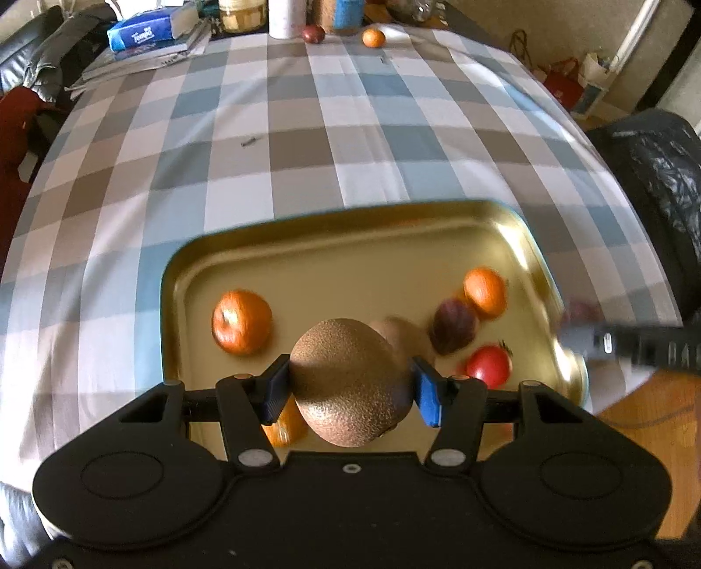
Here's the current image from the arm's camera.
I want to know how far the surface at (264, 159) is from the camera. In cm, please. A rough figure will do. Don't use digits.
Answer: thirty-one centimetres
Locate a dark plum with one point.
Answer: (453, 326)
Depth reading at the surface at (630, 306)? In cm, please. A rough figure will do. Don't use digits.
Answer: twenty-nine centimetres
Point to a checked tablecloth.
Answer: (306, 145)
Locate a red fruit with one point.
Answer: (489, 365)
